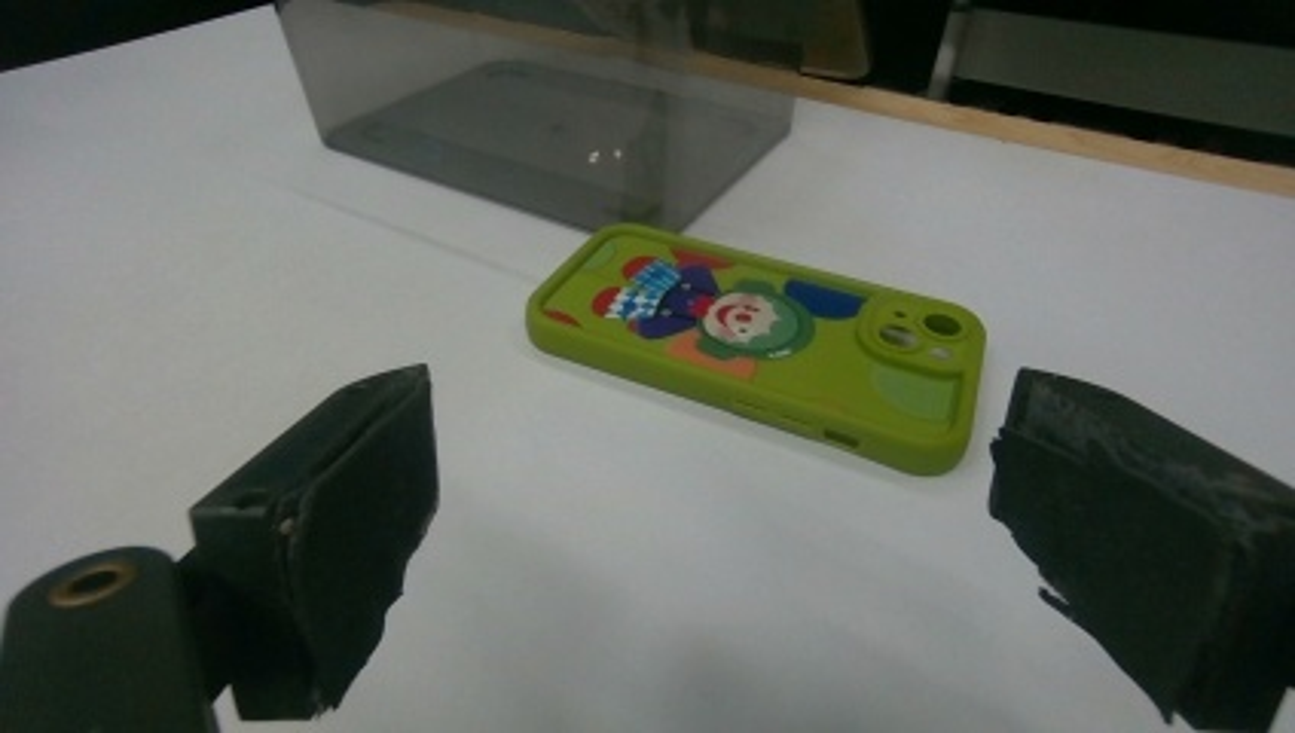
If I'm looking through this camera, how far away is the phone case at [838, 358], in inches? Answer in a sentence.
In camera coordinates, the phone case at [838, 358] has a depth of 8.6 inches.
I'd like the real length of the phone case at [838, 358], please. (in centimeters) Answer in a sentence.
The estimated length of the phone case at [838, 358] is 14.9 centimeters.
